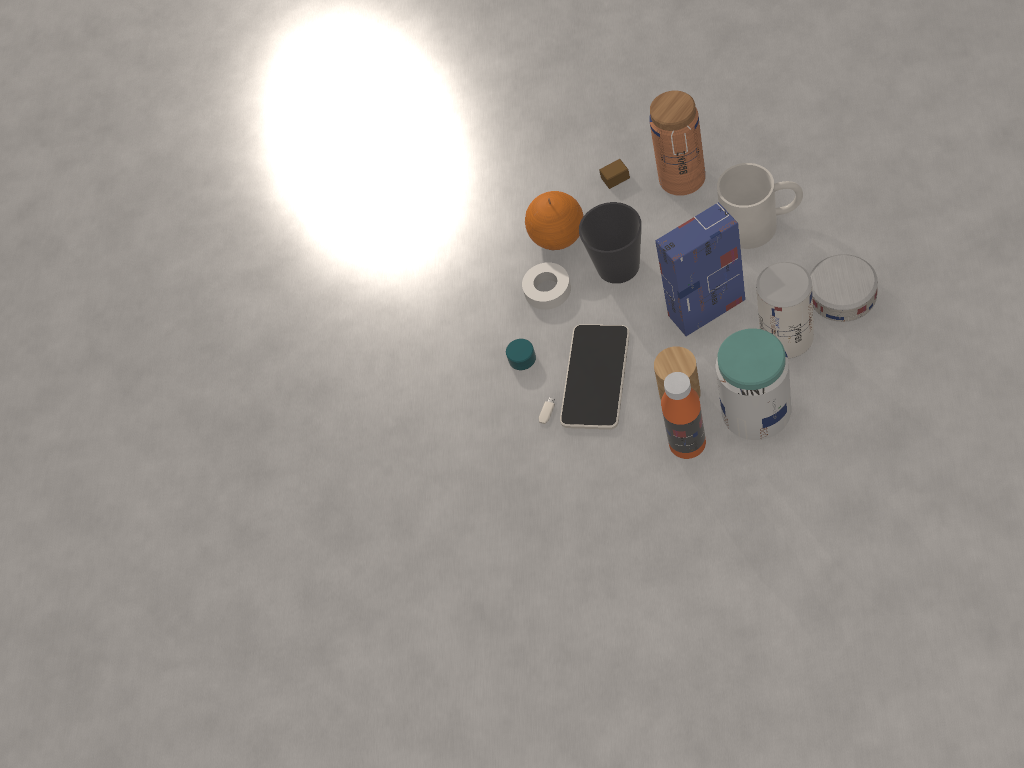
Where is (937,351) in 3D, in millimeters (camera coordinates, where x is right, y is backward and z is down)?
(523, -1865, -40)

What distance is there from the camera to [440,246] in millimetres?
2095

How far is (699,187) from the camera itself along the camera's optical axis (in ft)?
6.748

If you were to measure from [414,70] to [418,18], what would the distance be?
0.355 feet

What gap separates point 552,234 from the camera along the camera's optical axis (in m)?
2.003

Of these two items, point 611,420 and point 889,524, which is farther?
point 611,420

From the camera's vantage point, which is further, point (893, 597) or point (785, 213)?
point (785, 213)

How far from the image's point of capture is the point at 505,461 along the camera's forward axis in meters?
1.896

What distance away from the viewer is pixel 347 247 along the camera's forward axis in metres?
2.125

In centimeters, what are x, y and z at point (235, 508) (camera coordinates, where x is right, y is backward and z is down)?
(-35.2, -193.3, 15.8)

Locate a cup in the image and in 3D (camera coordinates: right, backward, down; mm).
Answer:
(610, 235), at (131, -2013, -197)

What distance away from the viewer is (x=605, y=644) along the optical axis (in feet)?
5.722

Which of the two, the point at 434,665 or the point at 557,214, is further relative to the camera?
the point at 557,214

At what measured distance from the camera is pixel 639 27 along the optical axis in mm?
2243

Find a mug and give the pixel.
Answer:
(754,190)

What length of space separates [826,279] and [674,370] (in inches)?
9.45

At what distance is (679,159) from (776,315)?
29.2cm

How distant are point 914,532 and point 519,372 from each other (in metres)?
0.535

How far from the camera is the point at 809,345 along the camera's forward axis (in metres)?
1.892
